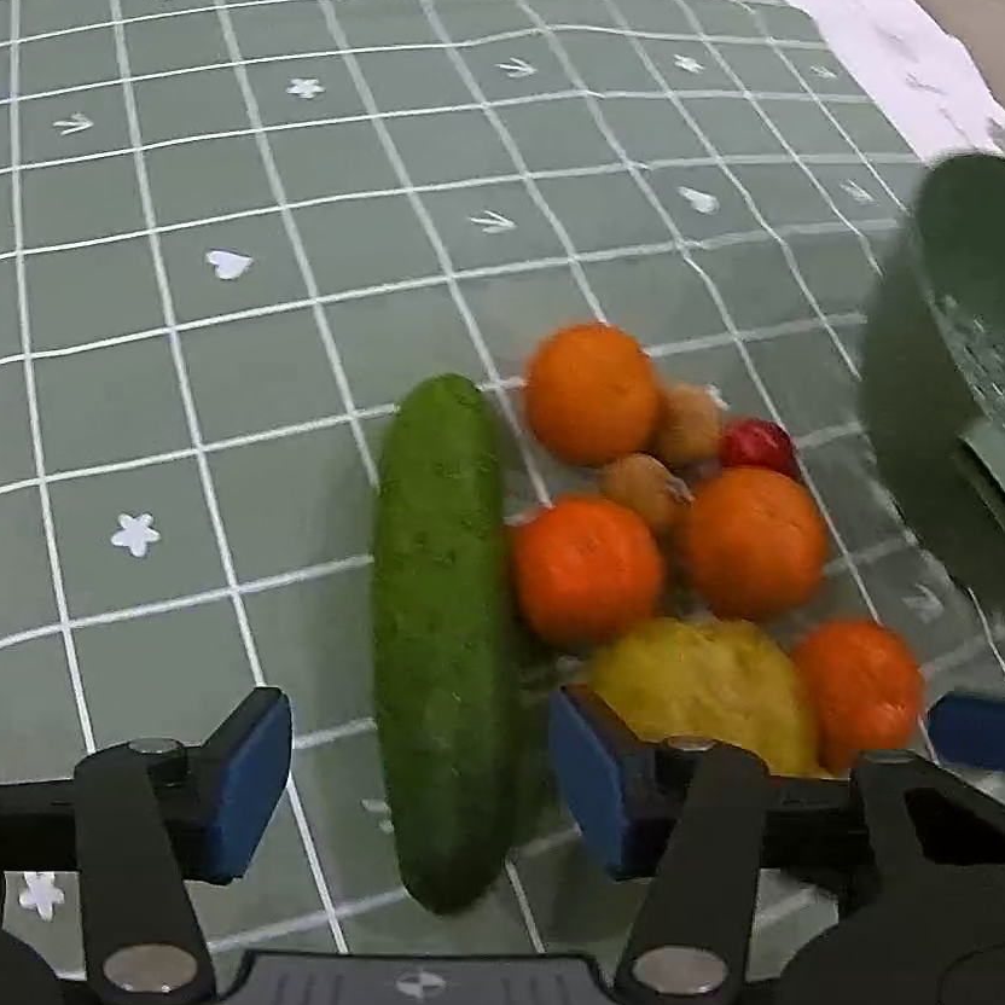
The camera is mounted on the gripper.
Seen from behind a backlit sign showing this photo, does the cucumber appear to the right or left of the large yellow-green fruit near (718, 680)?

right

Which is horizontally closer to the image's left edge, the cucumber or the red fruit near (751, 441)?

the cucumber

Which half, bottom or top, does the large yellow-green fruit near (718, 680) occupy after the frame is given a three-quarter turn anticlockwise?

bottom

